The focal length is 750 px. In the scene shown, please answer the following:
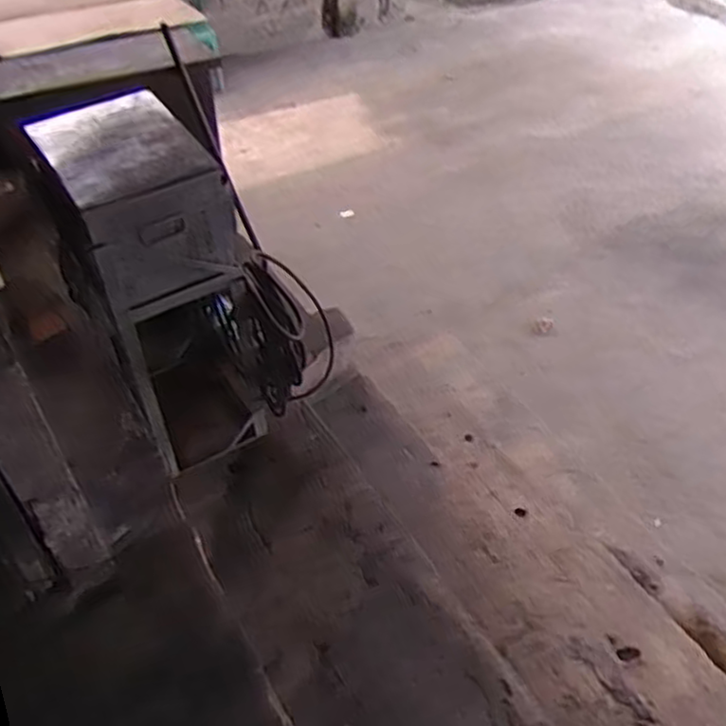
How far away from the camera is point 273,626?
183.4cm

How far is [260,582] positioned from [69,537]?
562mm

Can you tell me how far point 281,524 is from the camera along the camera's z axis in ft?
6.614

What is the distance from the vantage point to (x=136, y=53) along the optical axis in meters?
1.998

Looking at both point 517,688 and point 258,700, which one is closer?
point 258,700

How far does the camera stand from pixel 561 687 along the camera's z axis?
6.524 ft

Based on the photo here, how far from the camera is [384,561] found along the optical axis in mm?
1939

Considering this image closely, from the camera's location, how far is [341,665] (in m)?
1.772

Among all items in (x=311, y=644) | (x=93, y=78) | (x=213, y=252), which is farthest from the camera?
(x=93, y=78)

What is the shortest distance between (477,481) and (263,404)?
2.968 feet

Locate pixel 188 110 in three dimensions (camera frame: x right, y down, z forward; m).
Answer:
(-0.491, -0.709, 2.120)

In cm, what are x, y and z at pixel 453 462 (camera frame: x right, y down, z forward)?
(31.8, 35.1, 265.1)

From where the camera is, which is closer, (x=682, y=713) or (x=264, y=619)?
(x=264, y=619)

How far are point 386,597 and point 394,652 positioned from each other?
134mm

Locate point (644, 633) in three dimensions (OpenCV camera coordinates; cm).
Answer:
(86.5, 83.3, 232.3)

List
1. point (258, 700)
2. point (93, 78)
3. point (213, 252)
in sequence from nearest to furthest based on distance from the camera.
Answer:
point (258, 700), point (213, 252), point (93, 78)

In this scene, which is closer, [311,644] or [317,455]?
[311,644]

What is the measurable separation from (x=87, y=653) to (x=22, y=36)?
1.771 metres

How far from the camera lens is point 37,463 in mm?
1372

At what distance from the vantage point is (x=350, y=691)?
1732 millimetres

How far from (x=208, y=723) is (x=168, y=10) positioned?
6.529ft

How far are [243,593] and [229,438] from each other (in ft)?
1.482

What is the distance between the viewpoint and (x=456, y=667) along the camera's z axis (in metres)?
1.782
